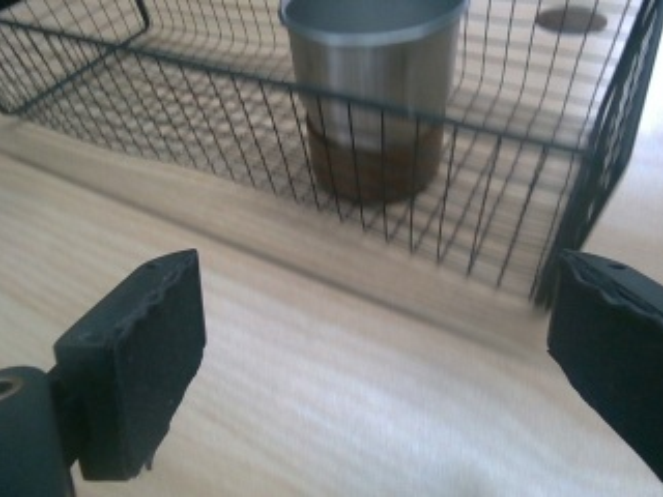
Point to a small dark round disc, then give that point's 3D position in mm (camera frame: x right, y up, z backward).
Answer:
[570,19], at (189, 181, -351)

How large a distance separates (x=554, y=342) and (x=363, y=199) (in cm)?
14.3

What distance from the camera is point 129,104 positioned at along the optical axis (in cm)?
32.2

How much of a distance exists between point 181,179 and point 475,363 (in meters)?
0.19

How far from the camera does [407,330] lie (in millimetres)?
180

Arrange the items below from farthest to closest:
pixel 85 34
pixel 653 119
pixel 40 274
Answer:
pixel 85 34, pixel 653 119, pixel 40 274

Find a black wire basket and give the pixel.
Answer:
[539, 195]

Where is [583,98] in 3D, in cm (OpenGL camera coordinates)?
(15.1, 9.0, -26.7)

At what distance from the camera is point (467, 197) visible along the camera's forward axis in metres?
0.22

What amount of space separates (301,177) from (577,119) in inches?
6.34

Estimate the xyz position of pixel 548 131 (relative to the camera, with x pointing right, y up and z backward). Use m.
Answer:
(0.122, 0.066, -0.250)

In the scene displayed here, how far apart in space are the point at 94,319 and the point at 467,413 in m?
0.13

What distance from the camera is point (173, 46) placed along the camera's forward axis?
37.6cm

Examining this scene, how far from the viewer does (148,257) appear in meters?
0.22

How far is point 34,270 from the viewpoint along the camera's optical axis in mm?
226

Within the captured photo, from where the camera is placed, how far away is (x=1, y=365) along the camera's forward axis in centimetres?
19.0

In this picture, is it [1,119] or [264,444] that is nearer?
[264,444]

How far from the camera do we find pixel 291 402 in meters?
0.17

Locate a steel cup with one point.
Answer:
(371, 94)
